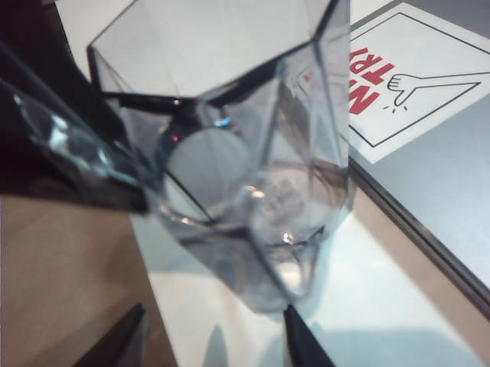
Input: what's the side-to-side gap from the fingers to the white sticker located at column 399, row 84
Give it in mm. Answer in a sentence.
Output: The off-center distance of the white sticker located at column 399, row 84 from the gripper centerline is 82 mm to the right.
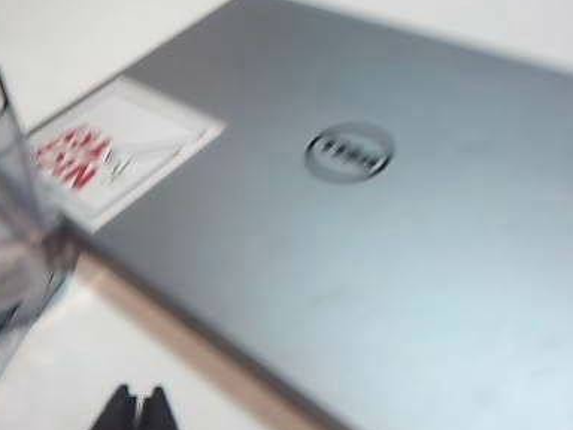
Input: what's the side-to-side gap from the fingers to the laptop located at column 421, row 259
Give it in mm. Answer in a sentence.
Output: The off-center distance of the laptop located at column 421, row 259 from the gripper centerline is 92 mm to the right.
